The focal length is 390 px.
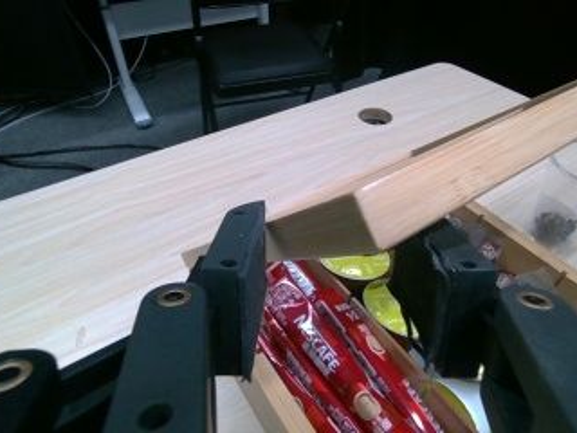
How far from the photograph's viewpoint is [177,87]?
2036 mm

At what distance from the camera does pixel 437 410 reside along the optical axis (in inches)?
8.25

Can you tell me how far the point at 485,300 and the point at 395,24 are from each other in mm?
1703

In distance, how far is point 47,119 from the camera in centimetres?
179.0

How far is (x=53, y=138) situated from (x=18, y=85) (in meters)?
0.256

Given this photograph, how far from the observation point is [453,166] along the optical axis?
0.249 ft

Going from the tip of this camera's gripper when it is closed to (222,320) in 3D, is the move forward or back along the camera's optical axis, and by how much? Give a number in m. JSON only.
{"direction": "back", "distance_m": 0.037}

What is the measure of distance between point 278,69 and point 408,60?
71.5cm

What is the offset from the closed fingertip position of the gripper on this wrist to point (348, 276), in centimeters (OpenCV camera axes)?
(2.8, 3.3, 15.0)

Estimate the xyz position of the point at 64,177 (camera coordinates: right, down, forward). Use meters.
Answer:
(-0.843, -0.146, 1.488)

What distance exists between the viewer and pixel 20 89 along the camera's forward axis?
5.552 ft

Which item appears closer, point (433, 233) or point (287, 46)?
point (433, 233)

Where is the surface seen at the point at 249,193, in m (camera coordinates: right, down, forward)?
(-0.044, -0.026, 0.448)

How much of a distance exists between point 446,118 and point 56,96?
6.423 feet

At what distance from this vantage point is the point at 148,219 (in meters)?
0.417

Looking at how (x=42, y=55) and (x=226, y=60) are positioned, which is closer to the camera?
(x=226, y=60)

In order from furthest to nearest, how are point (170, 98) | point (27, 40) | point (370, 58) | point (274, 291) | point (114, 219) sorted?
1. point (170, 98)
2. point (370, 58)
3. point (27, 40)
4. point (114, 219)
5. point (274, 291)

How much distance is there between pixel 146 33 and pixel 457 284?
2116 millimetres

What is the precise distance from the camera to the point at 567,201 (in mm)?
336

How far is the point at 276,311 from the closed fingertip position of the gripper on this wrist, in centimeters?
14.6

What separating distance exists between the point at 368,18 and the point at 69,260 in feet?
5.552

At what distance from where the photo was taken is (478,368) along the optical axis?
7.6cm

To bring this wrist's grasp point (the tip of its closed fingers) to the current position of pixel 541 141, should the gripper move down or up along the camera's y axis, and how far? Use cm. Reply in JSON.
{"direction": "up", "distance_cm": 2.4}

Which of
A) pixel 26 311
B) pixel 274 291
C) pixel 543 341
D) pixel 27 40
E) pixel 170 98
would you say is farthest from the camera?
pixel 170 98

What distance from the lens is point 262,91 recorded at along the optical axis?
1.194 metres

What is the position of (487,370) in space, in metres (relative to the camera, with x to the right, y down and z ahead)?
(0.037, 0.028, 0.071)

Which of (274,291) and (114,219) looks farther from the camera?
(114,219)
